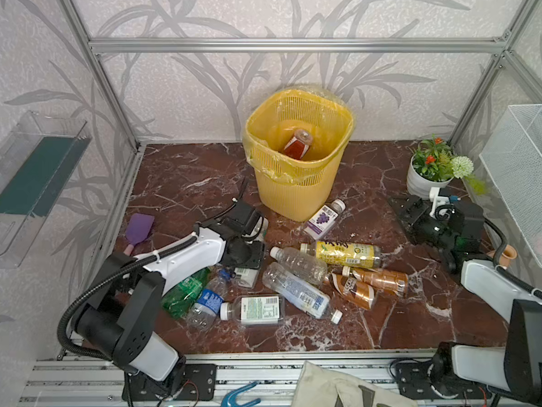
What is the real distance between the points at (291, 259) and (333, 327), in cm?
19.2
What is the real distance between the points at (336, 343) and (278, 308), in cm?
16.0
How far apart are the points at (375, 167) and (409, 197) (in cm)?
37.5
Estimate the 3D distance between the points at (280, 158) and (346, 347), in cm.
47.7
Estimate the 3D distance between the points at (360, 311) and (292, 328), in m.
0.179
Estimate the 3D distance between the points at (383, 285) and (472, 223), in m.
0.280
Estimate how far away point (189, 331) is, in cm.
82.4
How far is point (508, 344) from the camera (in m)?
0.469
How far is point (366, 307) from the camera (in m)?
0.822
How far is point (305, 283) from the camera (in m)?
0.846
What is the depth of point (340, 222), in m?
1.020
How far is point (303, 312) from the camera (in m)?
0.826
